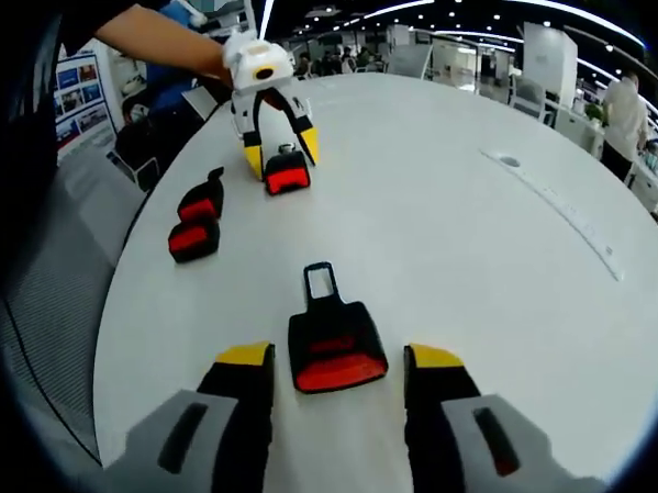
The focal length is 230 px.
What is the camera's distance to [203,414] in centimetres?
5.0

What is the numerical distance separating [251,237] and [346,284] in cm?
10.7

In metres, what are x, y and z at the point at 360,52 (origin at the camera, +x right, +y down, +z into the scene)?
(0.799, -4.981, 4.367)

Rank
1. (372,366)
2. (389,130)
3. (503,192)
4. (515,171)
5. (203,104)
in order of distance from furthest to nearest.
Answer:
(203,104) → (389,130) → (515,171) → (503,192) → (372,366)

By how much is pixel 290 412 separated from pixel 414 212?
19.5 centimetres

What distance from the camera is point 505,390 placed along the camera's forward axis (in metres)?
0.091

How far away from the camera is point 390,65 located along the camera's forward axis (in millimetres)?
1299

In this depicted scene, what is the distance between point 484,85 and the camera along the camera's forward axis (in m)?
3.428

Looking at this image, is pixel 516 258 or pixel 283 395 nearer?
pixel 283 395

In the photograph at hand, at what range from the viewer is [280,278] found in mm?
178

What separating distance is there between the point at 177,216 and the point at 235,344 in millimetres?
220

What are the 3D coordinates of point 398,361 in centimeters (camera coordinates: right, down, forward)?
(4.1, 6.9, 12.2)

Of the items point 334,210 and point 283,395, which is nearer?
point 283,395

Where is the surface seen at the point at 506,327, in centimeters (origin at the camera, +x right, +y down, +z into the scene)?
(12.4, 5.7, 12.0)

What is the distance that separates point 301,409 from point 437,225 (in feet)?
0.598

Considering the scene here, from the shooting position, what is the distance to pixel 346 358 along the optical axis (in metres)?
0.103

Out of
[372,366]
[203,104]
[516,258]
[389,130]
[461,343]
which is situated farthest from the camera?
[203,104]

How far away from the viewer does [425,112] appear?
0.461m

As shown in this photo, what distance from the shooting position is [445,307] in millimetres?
141

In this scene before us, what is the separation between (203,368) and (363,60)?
619.6 cm

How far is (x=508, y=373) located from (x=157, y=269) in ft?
1.066

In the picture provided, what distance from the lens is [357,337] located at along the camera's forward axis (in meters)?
0.110
